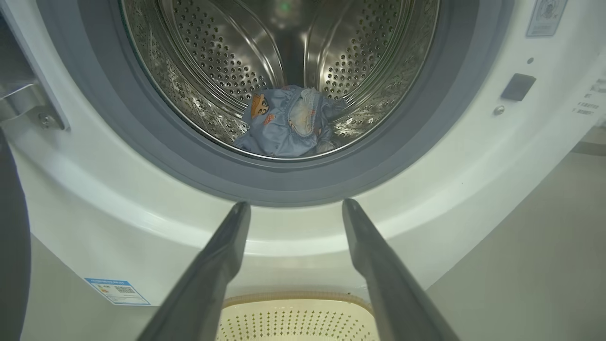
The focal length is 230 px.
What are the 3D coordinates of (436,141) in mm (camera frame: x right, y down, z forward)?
(128, -23, 221)

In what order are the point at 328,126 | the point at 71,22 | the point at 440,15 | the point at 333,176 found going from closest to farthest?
the point at 71,22
the point at 440,15
the point at 333,176
the point at 328,126

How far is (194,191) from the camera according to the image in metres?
0.246

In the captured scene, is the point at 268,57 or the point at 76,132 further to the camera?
the point at 268,57

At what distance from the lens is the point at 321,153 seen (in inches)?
12.76

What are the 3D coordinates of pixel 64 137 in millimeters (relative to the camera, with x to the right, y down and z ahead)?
(-206, -24, 189)

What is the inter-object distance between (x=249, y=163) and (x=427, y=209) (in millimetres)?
222

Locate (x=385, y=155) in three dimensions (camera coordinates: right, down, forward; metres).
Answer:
(0.087, -0.010, 0.244)

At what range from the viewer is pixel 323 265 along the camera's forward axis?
0.328 metres

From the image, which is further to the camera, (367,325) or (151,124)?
(367,325)

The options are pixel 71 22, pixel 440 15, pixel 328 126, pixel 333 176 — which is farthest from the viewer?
pixel 328 126

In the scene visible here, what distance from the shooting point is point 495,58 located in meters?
0.173

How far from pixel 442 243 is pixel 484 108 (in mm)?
195

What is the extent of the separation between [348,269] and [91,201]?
321 millimetres

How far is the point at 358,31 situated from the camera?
0.473 m

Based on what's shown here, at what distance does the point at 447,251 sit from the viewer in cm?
32.5

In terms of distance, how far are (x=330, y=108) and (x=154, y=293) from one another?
407 millimetres

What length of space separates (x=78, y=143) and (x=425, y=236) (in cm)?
38.5

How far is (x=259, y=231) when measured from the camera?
296mm

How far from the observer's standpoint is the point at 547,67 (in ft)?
0.578

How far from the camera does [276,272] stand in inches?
13.09

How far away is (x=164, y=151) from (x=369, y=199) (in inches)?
8.72

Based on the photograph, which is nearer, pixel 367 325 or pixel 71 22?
pixel 71 22
